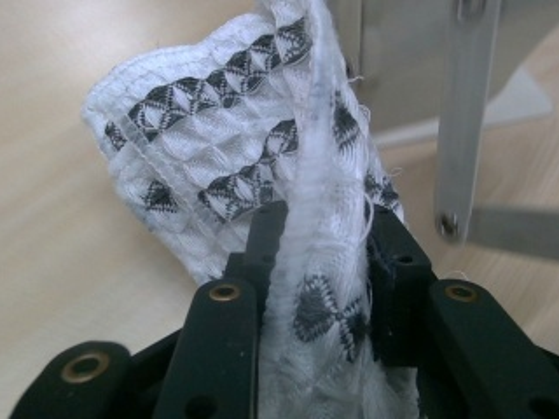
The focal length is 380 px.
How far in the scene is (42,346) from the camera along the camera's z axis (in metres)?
0.134

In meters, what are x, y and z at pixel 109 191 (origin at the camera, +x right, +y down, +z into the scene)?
(-0.074, -0.008, 0.165)

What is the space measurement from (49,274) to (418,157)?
0.171m

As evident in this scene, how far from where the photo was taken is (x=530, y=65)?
0.231 meters

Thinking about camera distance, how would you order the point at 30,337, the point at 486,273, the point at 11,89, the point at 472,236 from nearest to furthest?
the point at 472,236 → the point at 30,337 → the point at 486,273 → the point at 11,89

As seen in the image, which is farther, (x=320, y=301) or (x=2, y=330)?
(x=2, y=330)

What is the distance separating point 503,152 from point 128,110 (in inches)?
7.15

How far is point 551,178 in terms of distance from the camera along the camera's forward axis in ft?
0.624

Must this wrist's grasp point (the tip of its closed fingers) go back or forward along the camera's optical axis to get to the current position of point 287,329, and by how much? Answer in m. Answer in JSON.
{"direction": "back", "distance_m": 0.035}

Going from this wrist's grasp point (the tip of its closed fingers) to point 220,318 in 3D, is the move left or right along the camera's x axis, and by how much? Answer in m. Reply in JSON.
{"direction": "left", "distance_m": 0.021}

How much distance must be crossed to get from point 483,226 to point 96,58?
0.200 metres

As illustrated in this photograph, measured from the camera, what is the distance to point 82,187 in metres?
0.164

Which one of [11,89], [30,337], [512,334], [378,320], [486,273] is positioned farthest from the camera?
[11,89]

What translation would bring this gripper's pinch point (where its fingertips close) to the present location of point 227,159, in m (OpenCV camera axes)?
(-0.027, -0.024, 0.009)

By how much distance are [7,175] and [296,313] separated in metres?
0.152

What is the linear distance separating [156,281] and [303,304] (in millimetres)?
87

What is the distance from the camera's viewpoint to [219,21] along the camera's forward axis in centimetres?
22.3

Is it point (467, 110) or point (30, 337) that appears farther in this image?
point (30, 337)

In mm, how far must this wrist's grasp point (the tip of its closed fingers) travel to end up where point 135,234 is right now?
82

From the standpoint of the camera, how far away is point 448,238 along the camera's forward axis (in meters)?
0.113

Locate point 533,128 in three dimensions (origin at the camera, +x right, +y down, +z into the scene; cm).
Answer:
(14.0, -4.5, 20.6)

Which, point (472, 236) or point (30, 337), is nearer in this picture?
point (472, 236)

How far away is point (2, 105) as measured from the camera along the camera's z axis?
18.2cm

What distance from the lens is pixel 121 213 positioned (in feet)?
0.524

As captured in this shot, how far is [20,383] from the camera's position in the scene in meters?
0.128

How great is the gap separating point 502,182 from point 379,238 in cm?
13.5

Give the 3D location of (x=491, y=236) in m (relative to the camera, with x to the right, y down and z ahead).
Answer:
(0.058, 0.007, 0.102)
